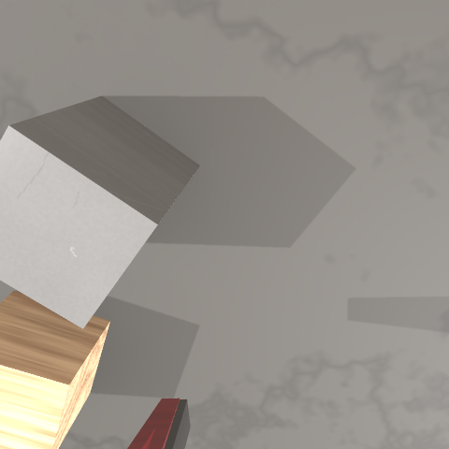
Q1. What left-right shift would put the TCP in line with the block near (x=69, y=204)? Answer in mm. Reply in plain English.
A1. The arm's lateral step to align the jaws with the block near (x=69, y=204) is 52 millimetres left.

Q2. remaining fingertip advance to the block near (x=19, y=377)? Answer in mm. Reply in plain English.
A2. In the gripper's forward direction, the gap from the tips to the block near (x=19, y=377) measures 16 millimetres.

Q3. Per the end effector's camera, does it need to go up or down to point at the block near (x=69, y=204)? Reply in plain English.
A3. In the camera picture, the jaws need to travel toward the block near (x=69, y=204) by going up.

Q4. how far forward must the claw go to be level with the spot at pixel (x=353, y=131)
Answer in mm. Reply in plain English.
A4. Moving straight along its axis, the tool tip reaches the level of the spot at pixel (x=353, y=131) after 45 millimetres.

